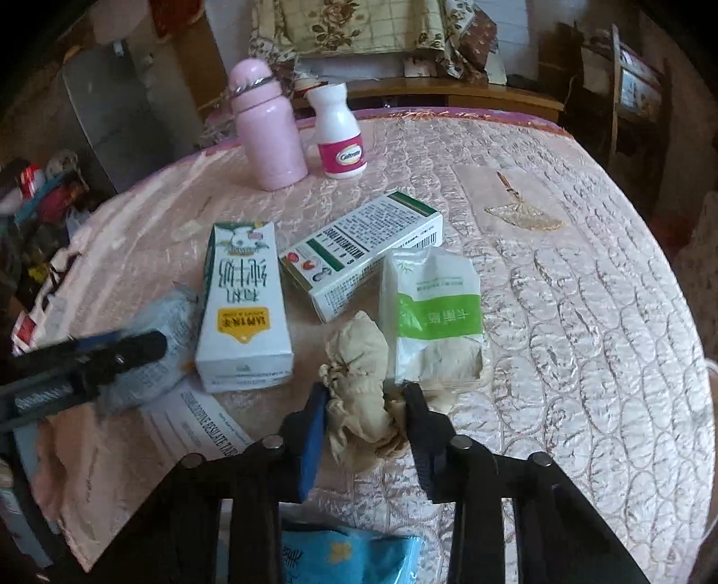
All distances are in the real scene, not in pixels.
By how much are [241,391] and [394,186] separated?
227mm

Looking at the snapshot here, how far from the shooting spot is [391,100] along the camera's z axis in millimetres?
1004

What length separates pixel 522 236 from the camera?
7.30 inches

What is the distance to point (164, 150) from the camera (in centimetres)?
130.7

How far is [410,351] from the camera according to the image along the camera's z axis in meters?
0.125

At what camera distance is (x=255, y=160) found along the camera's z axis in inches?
10.40

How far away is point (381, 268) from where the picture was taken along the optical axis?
0.538 feet

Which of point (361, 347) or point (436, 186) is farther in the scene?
point (436, 186)

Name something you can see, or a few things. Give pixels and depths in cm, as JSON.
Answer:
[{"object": "flask", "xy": [266, 130], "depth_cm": 23.2}, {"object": "bench", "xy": [583, 292], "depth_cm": 14.7}, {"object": "bottle", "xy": [339, 134], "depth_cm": 23.7}]

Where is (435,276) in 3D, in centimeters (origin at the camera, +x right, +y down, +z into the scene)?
(4.0, -2.2, 14.8)

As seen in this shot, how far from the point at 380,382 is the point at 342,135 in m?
0.249

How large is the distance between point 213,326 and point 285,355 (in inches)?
1.50

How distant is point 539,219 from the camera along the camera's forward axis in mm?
194

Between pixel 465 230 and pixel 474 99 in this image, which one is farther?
pixel 474 99

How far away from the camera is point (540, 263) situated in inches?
6.60

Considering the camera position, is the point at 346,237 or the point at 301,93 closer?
the point at 346,237

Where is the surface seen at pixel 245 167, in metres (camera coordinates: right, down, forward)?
(-0.197, -0.248, 0.382)

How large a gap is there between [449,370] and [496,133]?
15.93 inches
